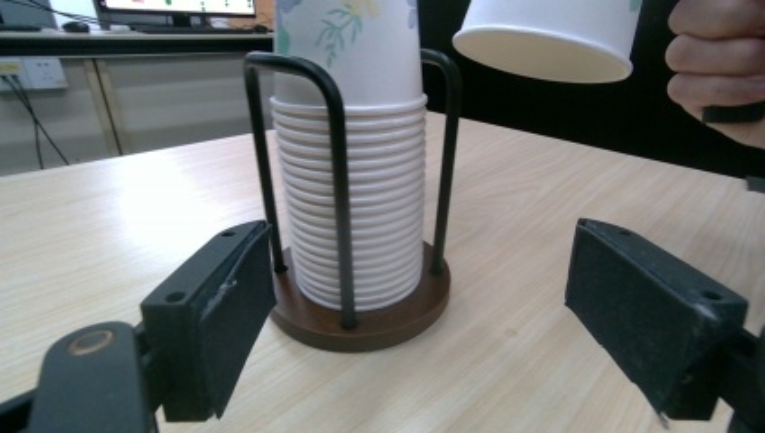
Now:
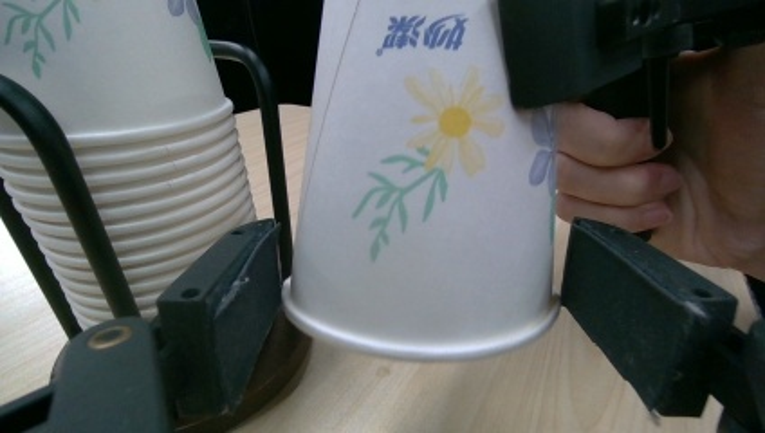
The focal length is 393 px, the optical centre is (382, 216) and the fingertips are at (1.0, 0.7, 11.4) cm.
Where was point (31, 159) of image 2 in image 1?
[309, 122]
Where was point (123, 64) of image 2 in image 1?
[378, 61]
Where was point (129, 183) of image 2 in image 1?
[366, 143]
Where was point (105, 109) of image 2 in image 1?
[362, 90]
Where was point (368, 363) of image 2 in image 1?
[499, 323]
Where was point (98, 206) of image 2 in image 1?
[348, 159]
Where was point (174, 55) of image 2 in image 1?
[404, 56]
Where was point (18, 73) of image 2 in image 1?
[318, 64]
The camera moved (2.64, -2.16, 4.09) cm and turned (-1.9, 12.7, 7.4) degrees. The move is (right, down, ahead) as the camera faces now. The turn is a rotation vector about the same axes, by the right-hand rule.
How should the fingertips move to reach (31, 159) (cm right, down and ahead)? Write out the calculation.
Same point in image 1: (309, 122)
Lens distortion: small
Without the rotation = (309, 122) rotated by (1.9, -12.7, -7.4) degrees = (199, 118)
Parallax in x = 199 − 31 = 168 px
Pixels from centre = 199 − 382 = -183 px
Depth = (focal length × move right − pixels from centre × move ahead) ÷ parallax = (393 × 2.64 − (-183) × 4.09) ÷ 168 = (1037.52 − (-748.47)) ÷ 168 = 1785.99 ÷ 168 = 10.6 cm
Right of the camera = (x − centre x) × depth ÷ focal length = (31 − 382) × 10.6 ÷ 393 = -9.5 cm
Down from the camera = (y − centre y) × depth ÷ focal length = (159 − 216) × 10.6 ÷ 393 = -1.5 cm
Offset = (right, down, depth) − fingertips = (-9.5, -1.5, 10.6) − (1.0, 0.7, 11.4) = (-10.5, -2.2, -0.8) cm
Is that point where the fingertips would close? no
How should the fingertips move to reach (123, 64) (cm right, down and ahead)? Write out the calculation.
Same point in image 1: (378, 61)
Lens distortion: small
Without the rotation = (378, 61) rotated by (1.9, -12.7, -7.4) degrees = (267, 48)
Parallax in x = 267 − 123 = 144 px
Pixels from centre = 267 − 382 = -115 px
Depth = (focal length × move right − pixels from centre × move ahead) ÷ parallax = (393 × 2.64 − (-115) × 4.09) ÷ 144 = (1037.52 − (-470.35)) ÷ 144 = 1507.87 ÷ 144 = 10.5 cm
Right of the camera = (x − centre x) × depth ÷ focal length = (123 − 382) × 10.5 ÷ 393 = -6.9 cm
Down from the camera = (y − centre y) × depth ÷ focal length = (64 − 216) × 10.5 ÷ 393 = -4.1 cm
Offset = (right, down, depth) − fingertips = (-6.9, -4.1, 10.5) − (1.0, 0.7, 11.4) = (-7.9, -4.8, -0.9) cm
Is that point where the fingertips would close? no
